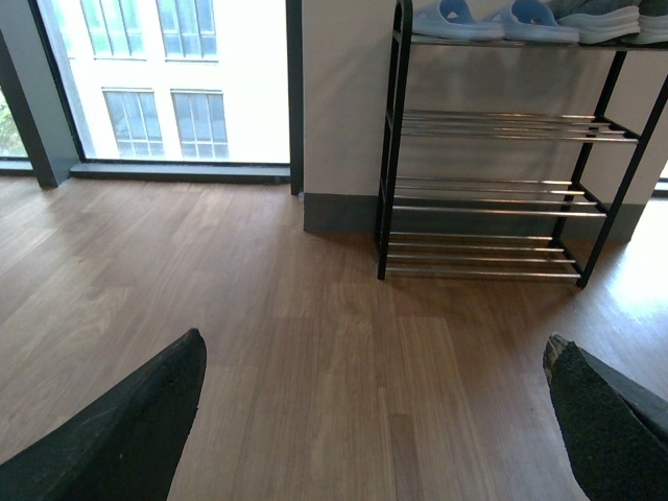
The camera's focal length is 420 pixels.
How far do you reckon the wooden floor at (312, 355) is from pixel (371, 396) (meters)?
roughly 0.14 m

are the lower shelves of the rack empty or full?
the lower shelves of the rack are empty.

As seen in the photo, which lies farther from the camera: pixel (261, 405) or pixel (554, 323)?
Pixel (554, 323), by depth.

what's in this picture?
a room with a wood-look floor, a black metal-framed rack holding footwear against the wall, big windows facing another building, and two dark gripper fingers at the bottom corners.

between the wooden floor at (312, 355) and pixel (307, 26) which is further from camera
Pixel (307, 26) is further.

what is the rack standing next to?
it's standing on the floor next to a pale wall with a dark grey baseboard.

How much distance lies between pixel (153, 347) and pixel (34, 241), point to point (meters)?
approx 0.63 m

